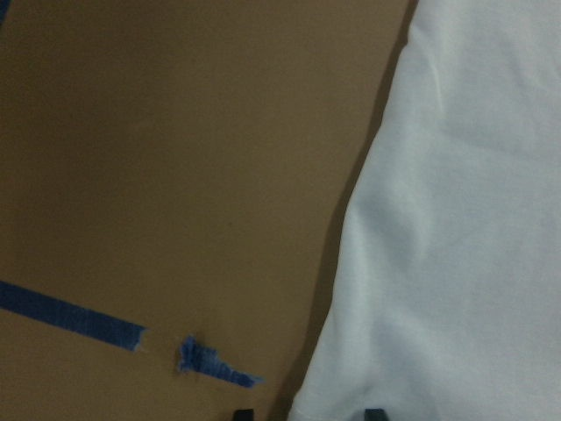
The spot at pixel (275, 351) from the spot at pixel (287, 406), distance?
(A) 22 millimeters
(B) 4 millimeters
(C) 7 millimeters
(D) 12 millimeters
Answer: A
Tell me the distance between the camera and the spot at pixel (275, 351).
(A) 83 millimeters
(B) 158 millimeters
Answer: B
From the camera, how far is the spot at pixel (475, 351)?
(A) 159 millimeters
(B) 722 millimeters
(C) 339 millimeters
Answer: A
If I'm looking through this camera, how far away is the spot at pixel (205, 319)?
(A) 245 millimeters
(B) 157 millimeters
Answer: B
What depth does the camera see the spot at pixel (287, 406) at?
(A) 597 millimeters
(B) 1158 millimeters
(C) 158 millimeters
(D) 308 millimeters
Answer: C
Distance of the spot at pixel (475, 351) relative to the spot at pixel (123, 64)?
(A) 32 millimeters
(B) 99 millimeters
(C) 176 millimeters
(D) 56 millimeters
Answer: C
